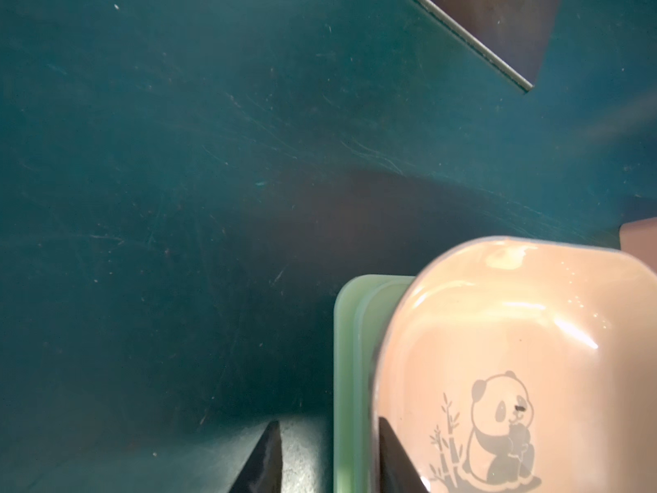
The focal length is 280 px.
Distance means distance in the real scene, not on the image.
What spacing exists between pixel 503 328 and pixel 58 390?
206 millimetres

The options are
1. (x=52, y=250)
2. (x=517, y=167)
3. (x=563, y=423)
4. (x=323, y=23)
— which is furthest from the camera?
(x=517, y=167)

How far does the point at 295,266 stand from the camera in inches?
5.56

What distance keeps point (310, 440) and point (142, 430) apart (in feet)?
0.243

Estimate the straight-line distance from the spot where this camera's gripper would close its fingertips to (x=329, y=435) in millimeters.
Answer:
50

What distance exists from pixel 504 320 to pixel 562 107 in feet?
0.561

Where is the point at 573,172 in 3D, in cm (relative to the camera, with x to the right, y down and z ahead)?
(17.8, -4.9, 20.6)

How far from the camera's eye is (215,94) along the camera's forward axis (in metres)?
0.146

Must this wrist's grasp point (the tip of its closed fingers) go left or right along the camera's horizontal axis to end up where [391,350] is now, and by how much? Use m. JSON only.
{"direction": "right", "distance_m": 0.029}

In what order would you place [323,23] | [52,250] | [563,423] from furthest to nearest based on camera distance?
[323,23]
[563,423]
[52,250]

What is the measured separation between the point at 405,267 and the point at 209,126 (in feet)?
0.409

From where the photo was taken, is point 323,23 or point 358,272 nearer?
point 358,272

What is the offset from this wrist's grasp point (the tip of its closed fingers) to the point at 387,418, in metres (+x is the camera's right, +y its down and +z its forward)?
(0.026, 0.012, 0.023)

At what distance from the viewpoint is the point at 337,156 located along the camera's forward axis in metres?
0.158

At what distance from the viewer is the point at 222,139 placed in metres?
0.143

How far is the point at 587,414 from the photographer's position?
0.141 m

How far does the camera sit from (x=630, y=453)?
0.130 meters

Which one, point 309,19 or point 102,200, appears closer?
point 102,200

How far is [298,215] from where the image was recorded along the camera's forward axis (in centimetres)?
14.7

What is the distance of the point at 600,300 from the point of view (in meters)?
0.136

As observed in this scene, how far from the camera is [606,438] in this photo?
0.448 feet

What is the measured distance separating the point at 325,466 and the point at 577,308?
14.9cm

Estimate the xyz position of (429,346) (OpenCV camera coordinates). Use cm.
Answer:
(4.8, 4.5, 12.9)

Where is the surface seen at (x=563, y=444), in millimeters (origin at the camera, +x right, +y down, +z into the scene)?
(123, 96, 138)

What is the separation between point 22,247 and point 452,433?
203mm

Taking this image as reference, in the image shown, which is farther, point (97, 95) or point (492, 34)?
point (492, 34)

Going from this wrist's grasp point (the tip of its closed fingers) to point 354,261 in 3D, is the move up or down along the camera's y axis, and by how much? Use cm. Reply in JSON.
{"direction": "up", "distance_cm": 4.9}
